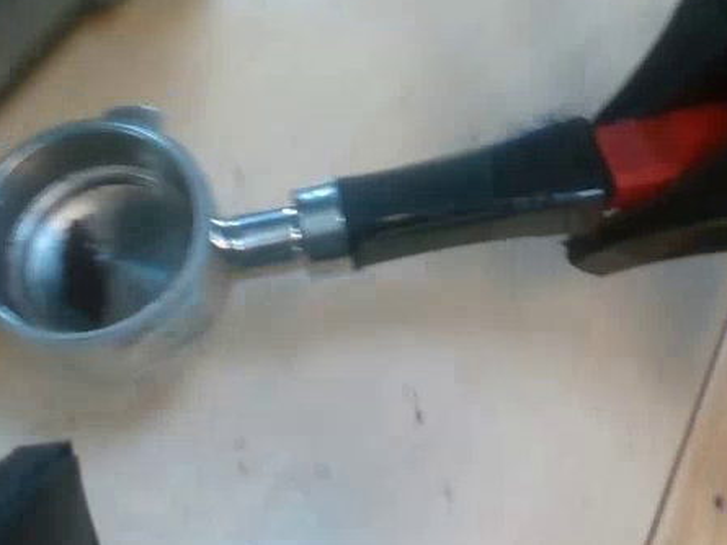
### Find which of the wooden table at 507,483 and pixel 325,149 lies farther from the camera. Use a full sentence.
Between pixel 325,149 and the wooden table at 507,483, the one that lies farther from the camera is pixel 325,149.

### What's the z-distance of pixel 528,485 from the camera? Use a full sentence.
The camera sees pixel 528,485 at a depth of 11.9 inches.

### What distance is the whole holder at 98,243 from the camera at? Use a full sentence.
As far as I can tell, the whole holder at 98,243 is 10.7 inches from the camera.

### Can you tell how far pixel 51,87 is from the camera? Use a full sentence.
Seen from the camera, pixel 51,87 lies at a depth of 13.5 inches.

### How far off is pixel 327,531 from whoever took this picture? Use a full sentence.
From the viewpoint of this photo, pixel 327,531 is 11.3 inches away.

### Tell me by how much pixel 267,85 is farther from the camera than pixel 597,265. Use a full sentence.
With pixel 597,265 set to zero depth, pixel 267,85 sits at 2.7 inches.

### How far is pixel 719,434 from me, looking through this camera? Use a full sentence.
The distance between the lens and pixel 719,434 is 12.7 inches.

